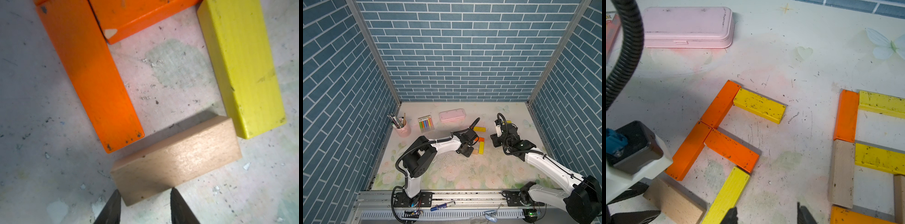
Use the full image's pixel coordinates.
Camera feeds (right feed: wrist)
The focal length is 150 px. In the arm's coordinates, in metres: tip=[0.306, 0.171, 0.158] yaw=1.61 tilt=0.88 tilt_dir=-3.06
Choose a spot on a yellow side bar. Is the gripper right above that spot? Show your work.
Yellow side bar: at (725, 199)
Spot straight below the gripper: (769, 205)
Gap right in the picture ~ -0.062 m
Gap up in the picture ~ 0.006 m
Picture right, in the arm's axes = (cos(yaw), sin(yaw)) = (cos(1.61), sin(1.61)) = (-0.039, 0.999)
Picture up, in the arm's axes = (-sin(yaw), cos(yaw)) = (-0.999, -0.039)
Move = gap right * picture right + gap up * picture up = -0.062 * (-0.039, 0.999) + 0.006 * (-0.999, -0.039) = (-0.004, -0.062) m
Goal = tip + move = (0.306, 0.171) + (-0.004, -0.062) = (0.302, 0.109) m
Distance to move = sqrt((-0.004)**2 + (-0.062)**2) = 0.062 m
Lined up (within 0.02 m)? 0.062 >= 0.02, so no
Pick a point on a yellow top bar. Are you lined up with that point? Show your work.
Yellow top bar: at (759, 106)
Spot straight below the gripper: (769, 205)
Gap right in the picture ~ -0.015 m
Gap up in the picture ~ 0.148 m
Picture right, in the arm's axes = (cos(yaw), sin(yaw)) = (cos(1.61), sin(1.61)) = (-0.039, 0.999)
Picture up, in the arm's axes = (-sin(yaw), cos(yaw)) = (-0.999, -0.039)
Move = gap right * picture right + gap up * picture up = -0.015 * (-0.039, 0.999) + 0.148 * (-0.999, -0.039) = (-0.147, -0.021) m
Goal = tip + move = (0.306, 0.171) + (-0.147, -0.021) = (0.159, 0.150) m
Distance to move = sqrt((-0.147)**2 + (-0.021)**2) = 0.148 m
Lined up (within 0.02 m)? 0.148 >= 0.02, so no
